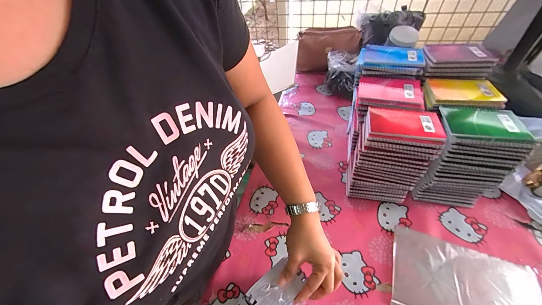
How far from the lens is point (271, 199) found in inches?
24.23

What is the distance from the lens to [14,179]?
0.410ft

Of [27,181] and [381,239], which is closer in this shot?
[27,181]

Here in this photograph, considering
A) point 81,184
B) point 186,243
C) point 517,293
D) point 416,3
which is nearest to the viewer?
point 81,184

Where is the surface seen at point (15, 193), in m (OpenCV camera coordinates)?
(-0.138, 0.022, 0.126)

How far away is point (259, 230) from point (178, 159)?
0.402 m

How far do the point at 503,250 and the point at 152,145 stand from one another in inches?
26.96

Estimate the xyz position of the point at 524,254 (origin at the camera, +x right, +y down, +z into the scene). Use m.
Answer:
(0.520, 0.210, 0.476)

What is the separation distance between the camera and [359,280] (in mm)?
478

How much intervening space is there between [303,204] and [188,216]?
0.198 meters

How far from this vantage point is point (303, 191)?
0.371 meters

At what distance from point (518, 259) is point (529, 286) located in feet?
0.164

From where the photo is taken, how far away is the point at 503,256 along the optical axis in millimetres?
476

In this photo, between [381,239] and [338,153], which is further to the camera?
[338,153]

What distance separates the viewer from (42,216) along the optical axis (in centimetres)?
13.6

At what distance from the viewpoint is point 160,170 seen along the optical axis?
19.9 centimetres

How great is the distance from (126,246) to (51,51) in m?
0.137

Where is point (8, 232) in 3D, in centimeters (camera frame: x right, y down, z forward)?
(-14.0, 4.3, 12.4)

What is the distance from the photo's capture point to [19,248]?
128 millimetres

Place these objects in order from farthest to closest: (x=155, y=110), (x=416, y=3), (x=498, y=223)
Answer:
1. (x=416, y=3)
2. (x=498, y=223)
3. (x=155, y=110)

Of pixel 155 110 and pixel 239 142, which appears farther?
pixel 239 142

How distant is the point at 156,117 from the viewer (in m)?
0.192

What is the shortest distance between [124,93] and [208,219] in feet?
0.444
